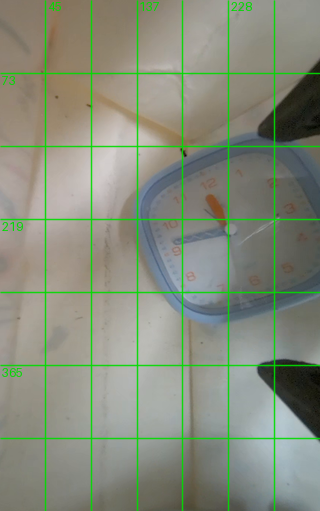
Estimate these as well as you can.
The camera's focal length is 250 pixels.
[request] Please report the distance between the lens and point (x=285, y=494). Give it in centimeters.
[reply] approx. 15.2 centimeters
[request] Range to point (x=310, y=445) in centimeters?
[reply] approx. 15.2 centimeters
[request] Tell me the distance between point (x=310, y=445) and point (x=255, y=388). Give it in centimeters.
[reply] approx. 3.6 centimeters
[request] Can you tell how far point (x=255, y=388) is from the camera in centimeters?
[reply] approx. 16.5 centimeters
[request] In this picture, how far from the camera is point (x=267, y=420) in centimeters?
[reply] approx. 16.0 centimeters
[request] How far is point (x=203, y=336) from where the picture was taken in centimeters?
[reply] approx. 17.9 centimeters
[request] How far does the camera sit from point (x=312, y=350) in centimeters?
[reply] approx. 15.8 centimeters
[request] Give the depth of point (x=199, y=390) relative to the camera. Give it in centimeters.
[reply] approx. 17.6 centimeters
